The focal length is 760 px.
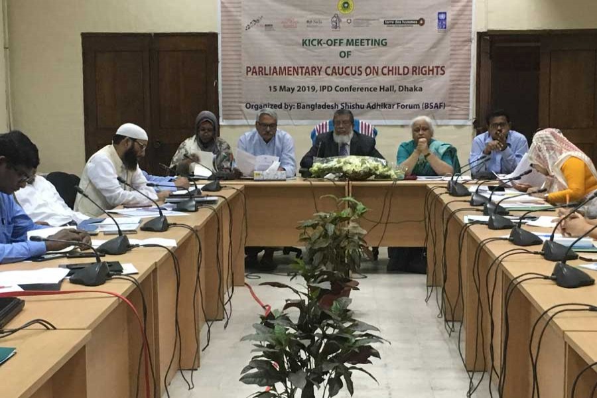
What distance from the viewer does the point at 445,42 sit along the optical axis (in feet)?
23.6

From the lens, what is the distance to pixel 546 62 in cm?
721

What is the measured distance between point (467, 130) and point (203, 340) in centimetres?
402

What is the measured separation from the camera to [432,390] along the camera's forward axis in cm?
339

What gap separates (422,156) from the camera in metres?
6.02

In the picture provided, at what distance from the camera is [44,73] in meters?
7.42

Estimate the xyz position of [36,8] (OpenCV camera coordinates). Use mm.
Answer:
(-2547, -1857, 7375)

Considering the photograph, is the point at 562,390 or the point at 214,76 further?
the point at 214,76

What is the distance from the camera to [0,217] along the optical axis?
306 centimetres

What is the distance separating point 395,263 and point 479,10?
108 inches

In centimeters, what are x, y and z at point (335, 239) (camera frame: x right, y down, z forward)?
(21, 23, 432)

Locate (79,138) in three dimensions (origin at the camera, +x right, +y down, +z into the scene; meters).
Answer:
(-2.16, -0.59, 7.48)

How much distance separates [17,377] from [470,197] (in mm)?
3512

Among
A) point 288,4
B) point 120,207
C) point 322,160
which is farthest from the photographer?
point 288,4

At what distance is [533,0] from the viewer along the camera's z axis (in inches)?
281

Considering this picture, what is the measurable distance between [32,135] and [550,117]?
16.5 feet

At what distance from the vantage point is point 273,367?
2.21 meters

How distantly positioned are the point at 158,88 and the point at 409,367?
454 centimetres

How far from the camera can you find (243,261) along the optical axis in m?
5.45

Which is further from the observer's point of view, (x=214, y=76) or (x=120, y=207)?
(x=214, y=76)

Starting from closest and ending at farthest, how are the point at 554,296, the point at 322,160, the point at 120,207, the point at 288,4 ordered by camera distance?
the point at 554,296 < the point at 120,207 < the point at 322,160 < the point at 288,4

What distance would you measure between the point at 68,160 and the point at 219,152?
6.63ft

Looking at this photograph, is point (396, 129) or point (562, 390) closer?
point (562, 390)
